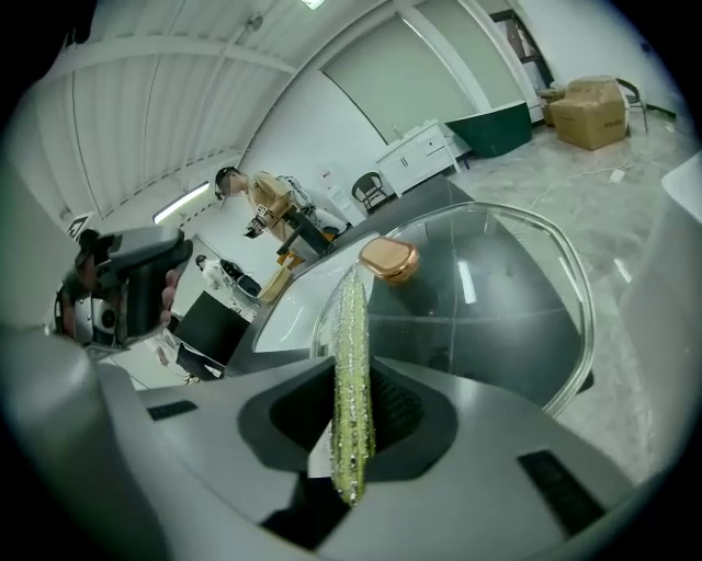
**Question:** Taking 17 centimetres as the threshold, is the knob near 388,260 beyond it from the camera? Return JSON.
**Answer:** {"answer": false}

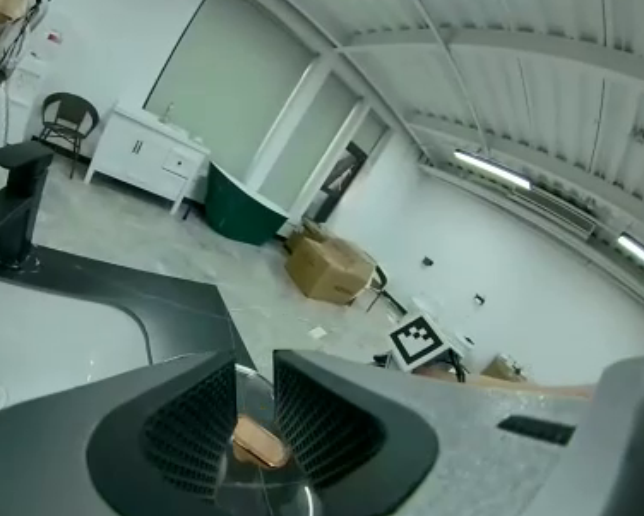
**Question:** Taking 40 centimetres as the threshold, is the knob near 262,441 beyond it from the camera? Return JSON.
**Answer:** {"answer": false}

